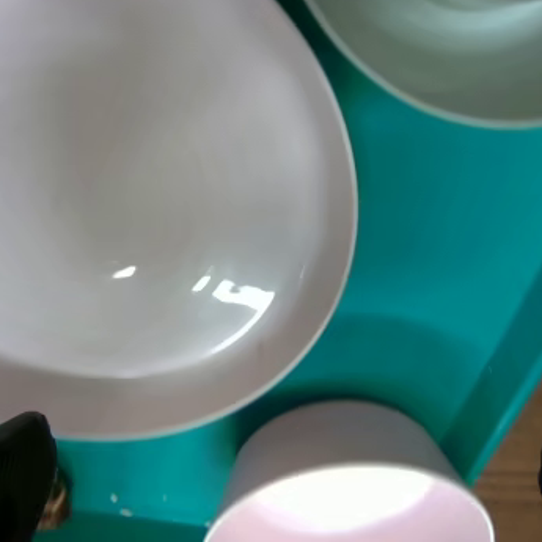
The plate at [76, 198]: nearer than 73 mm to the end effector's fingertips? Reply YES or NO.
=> NO
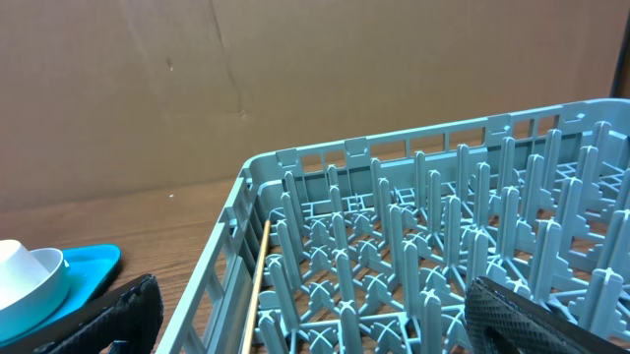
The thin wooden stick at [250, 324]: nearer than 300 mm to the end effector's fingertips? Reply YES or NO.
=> YES
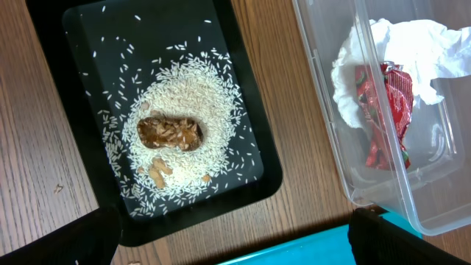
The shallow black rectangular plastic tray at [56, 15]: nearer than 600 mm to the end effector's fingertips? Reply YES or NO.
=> YES
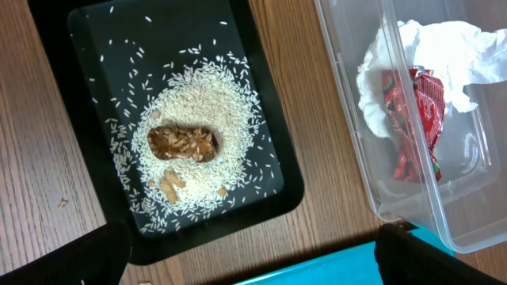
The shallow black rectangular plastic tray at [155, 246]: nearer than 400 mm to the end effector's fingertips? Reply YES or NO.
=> YES
